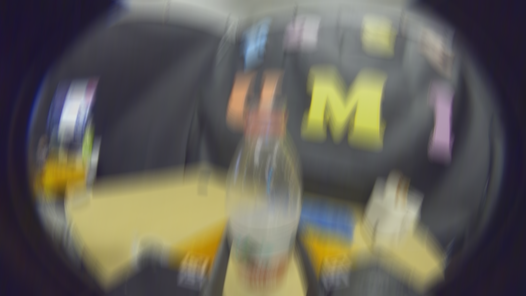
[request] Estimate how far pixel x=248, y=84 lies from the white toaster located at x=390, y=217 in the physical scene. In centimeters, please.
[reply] 99.4
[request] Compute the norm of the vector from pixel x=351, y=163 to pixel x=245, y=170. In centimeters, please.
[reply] 59.3
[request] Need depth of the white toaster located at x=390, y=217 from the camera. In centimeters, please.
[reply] 29.9
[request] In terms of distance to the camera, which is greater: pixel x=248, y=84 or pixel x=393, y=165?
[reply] pixel x=248, y=84
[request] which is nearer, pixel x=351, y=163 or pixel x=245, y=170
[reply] pixel x=245, y=170
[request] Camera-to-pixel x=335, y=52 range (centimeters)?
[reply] 63.7
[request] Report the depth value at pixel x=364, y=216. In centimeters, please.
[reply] 47.4
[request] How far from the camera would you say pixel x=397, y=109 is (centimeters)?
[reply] 45.6
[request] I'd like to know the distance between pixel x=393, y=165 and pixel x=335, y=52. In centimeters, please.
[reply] 68.6
